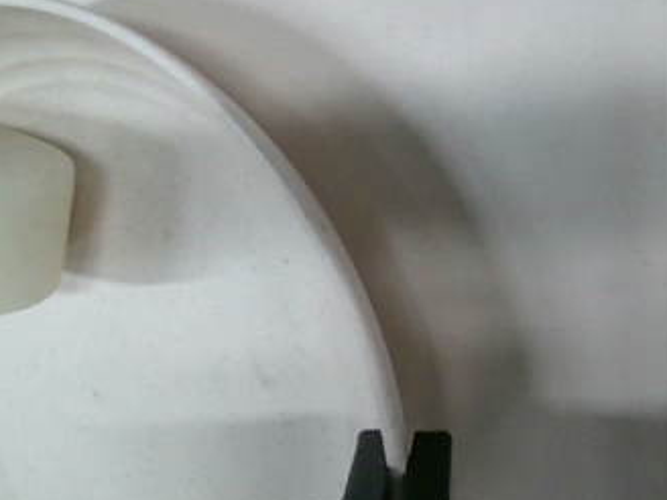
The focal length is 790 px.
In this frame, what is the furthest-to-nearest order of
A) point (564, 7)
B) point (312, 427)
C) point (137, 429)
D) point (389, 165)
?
point (137, 429), point (312, 427), point (389, 165), point (564, 7)

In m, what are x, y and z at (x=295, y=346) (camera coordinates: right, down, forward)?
(-0.008, 0.022, 0.186)

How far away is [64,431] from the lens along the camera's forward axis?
0.232 meters

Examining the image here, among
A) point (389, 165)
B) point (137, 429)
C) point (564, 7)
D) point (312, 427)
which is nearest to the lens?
point (564, 7)

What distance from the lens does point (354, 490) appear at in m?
0.139

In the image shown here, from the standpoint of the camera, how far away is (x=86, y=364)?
22.3cm

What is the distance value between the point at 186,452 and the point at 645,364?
0.120m

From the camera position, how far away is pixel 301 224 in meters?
0.177

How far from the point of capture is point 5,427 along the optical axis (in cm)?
24.3

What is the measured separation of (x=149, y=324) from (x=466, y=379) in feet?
0.279

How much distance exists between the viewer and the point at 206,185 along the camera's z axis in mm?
189

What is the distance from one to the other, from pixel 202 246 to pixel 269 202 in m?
0.024

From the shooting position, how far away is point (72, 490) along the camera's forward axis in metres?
0.235

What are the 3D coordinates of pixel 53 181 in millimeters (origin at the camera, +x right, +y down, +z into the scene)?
(-65, -17, 196)

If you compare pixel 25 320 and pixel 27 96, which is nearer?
pixel 27 96

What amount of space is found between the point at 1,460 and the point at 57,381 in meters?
0.036

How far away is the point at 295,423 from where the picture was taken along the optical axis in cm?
19.0

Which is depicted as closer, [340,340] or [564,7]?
[564,7]

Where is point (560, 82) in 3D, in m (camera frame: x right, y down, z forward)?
(0.043, -0.032, 0.142)

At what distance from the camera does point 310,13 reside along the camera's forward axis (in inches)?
6.65

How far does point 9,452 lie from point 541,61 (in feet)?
0.619

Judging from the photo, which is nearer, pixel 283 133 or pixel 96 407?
pixel 283 133

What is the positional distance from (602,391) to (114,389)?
0.423ft
